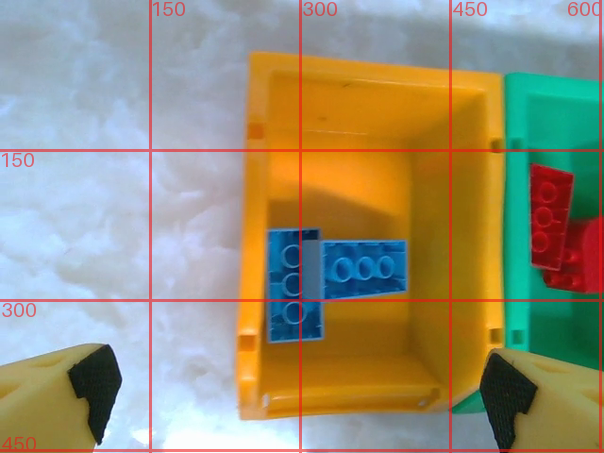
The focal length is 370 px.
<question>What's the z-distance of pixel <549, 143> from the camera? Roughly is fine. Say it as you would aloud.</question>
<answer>Ten inches.</answer>
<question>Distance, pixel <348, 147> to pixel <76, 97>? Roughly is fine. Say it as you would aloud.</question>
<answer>Seven inches.</answer>
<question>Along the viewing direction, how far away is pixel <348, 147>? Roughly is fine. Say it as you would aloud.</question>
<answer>Nine inches.</answer>
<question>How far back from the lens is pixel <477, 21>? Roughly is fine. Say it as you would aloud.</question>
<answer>Ten inches.</answer>
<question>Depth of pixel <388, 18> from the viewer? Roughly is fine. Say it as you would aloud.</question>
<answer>Ten inches.</answer>
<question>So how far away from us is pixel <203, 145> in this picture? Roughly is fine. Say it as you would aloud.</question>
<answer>Nine inches.</answer>
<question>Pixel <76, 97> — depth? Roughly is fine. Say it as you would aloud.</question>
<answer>Nine inches.</answer>
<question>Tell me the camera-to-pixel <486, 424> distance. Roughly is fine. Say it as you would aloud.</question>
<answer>Ten inches.</answer>
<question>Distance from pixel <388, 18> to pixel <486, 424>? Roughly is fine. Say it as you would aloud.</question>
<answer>Eleven inches.</answer>
